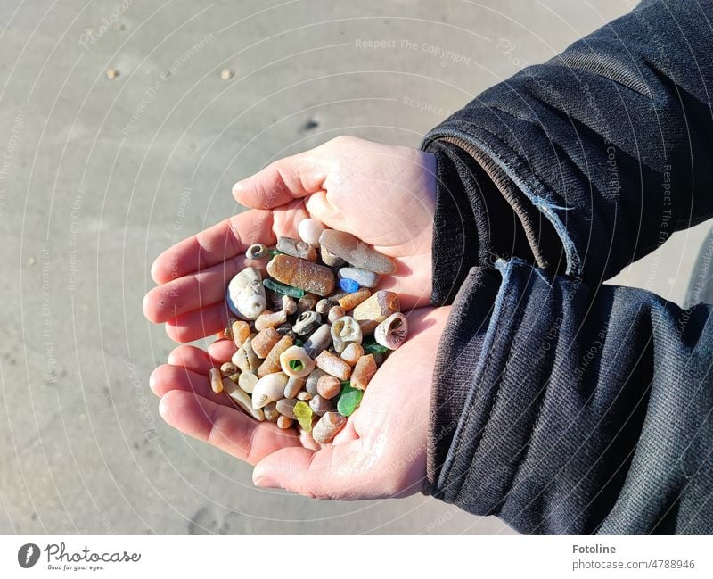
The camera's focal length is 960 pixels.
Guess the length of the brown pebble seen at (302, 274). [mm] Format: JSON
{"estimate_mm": 36}
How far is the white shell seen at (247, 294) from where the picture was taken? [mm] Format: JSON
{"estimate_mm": 503}
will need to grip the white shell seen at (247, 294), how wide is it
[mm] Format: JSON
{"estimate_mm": 20}
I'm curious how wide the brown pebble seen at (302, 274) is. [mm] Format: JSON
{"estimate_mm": 14}
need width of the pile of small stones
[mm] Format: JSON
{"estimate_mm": 87}
